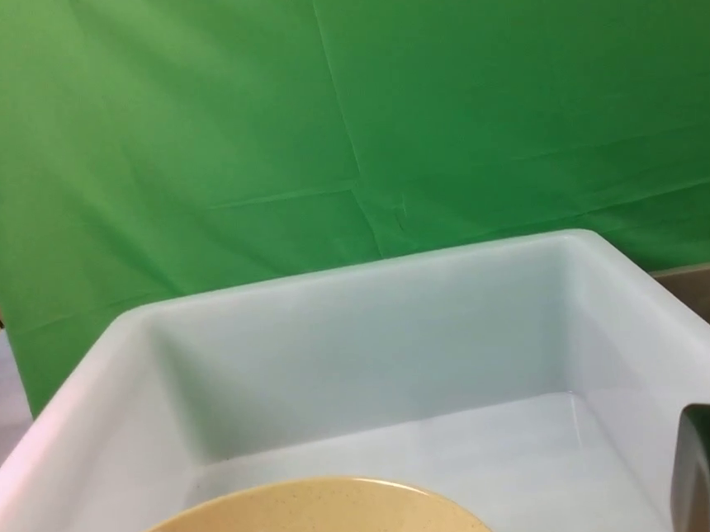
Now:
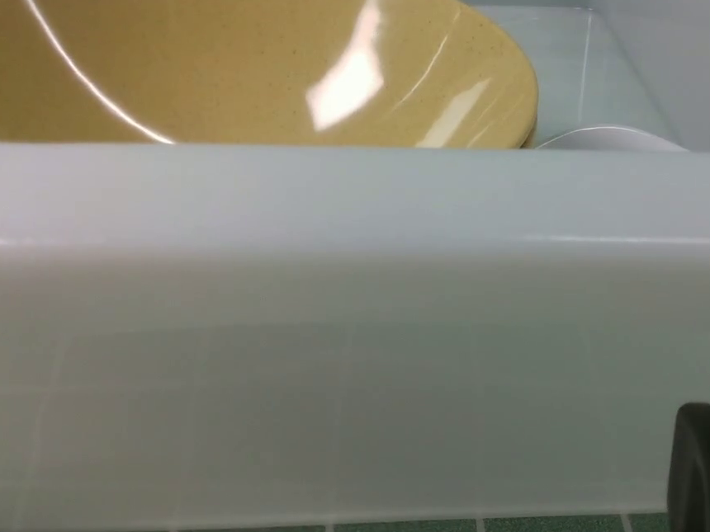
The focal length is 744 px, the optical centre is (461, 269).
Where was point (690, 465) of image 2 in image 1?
on the gripper
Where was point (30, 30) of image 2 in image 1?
out of view
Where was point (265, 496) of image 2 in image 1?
out of view
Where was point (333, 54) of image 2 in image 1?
out of view
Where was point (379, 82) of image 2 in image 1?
out of view
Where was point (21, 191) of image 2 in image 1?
out of view
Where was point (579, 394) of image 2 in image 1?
out of view
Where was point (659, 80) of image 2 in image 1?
[644, 473]
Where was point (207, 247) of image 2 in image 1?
out of view
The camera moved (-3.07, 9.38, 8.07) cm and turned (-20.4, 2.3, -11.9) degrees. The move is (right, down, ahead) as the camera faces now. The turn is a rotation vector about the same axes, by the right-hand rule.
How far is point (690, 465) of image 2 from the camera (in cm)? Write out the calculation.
In image 1: it moves with the camera, so can't triangulate
Depth by eye ~ 10.8 cm
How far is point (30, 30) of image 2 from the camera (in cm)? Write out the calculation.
In image 1: out of view, so can't triangulate
Depth by eye ~ 31.4 cm
